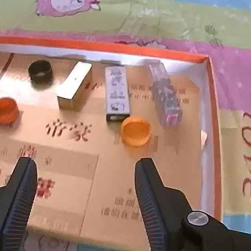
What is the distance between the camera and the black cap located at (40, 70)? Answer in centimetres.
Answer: In camera coordinates, the black cap located at (40, 70) has a depth of 32.7 centimetres.
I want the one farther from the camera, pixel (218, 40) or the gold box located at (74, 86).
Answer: Depth comparison of pixel (218, 40) and the gold box located at (74, 86): the farther is pixel (218, 40).
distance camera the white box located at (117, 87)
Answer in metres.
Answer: The white box located at (117, 87) is at a depth of 0.313 metres.
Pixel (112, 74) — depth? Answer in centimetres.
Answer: Pixel (112, 74) has a depth from the camera of 32.7 centimetres.
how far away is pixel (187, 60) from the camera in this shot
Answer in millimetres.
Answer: From where the picture was taken, pixel (187, 60) is about 333 millimetres away.
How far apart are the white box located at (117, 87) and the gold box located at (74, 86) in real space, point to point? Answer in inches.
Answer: The direct distance between the white box located at (117, 87) and the gold box located at (74, 86) works out to 1.9 inches.
